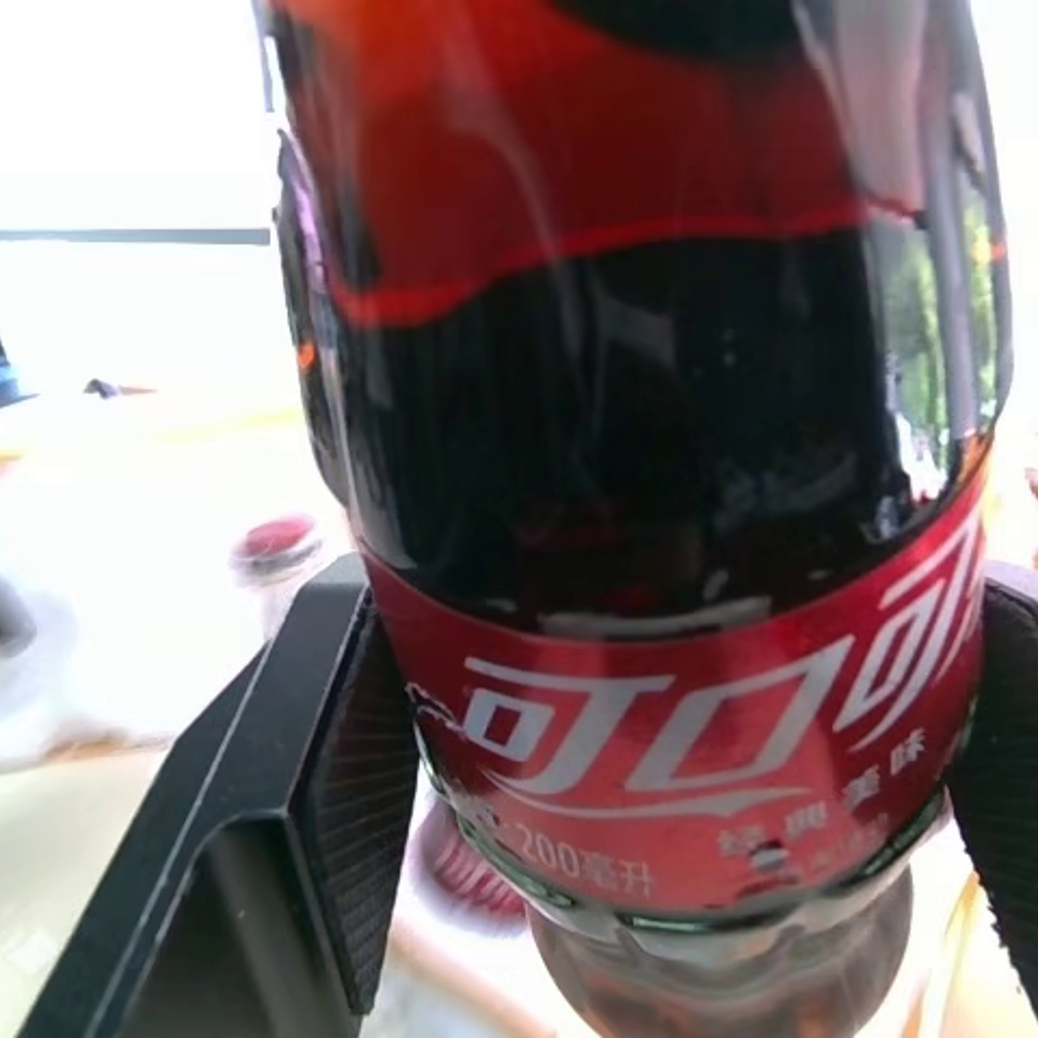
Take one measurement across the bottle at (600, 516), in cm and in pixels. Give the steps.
Real size ≈ 4.3 cm
Edge pixels: (351, 520), (978, 512)
Size in pixels = √((978 - 351)² + (520 - 512)²) = 627 px
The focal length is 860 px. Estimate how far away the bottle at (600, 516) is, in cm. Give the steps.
Distance from the camera = focal length · real size / size in pixels = 860 · 4.3 / 627 = 5.9 cm
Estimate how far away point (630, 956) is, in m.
0.072
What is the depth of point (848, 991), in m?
0.084
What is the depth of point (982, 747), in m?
0.073
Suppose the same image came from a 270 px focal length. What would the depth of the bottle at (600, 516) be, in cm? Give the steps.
Distance from the camera = focal length · real size / size in pixels = 270 · 4.3 / 627 = 1.9 cm
